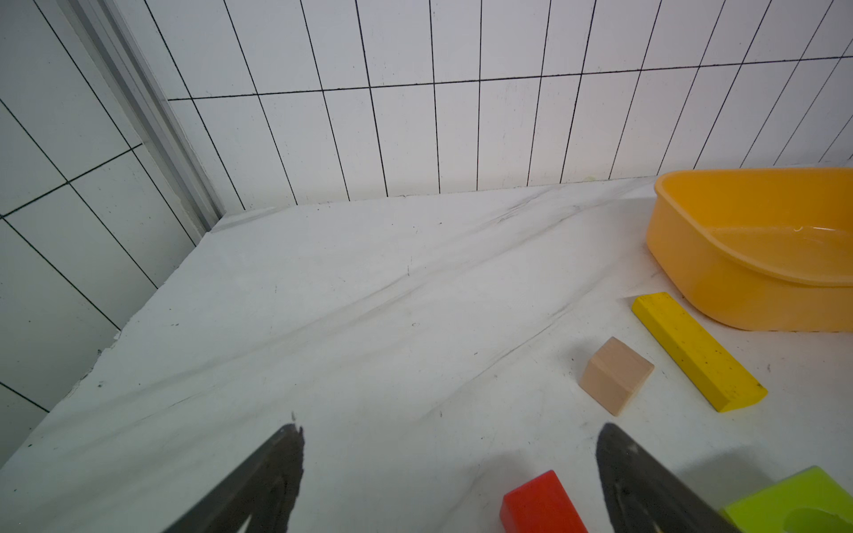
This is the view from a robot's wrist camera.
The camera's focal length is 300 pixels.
Would the gripper have to move left or right to meet the red block?
=> right
fingertips—the yellow bar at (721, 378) distance?
=> 8.4 in
How far must I push the gripper forward so the fingertips line up with the red block?
=> 0.5 in
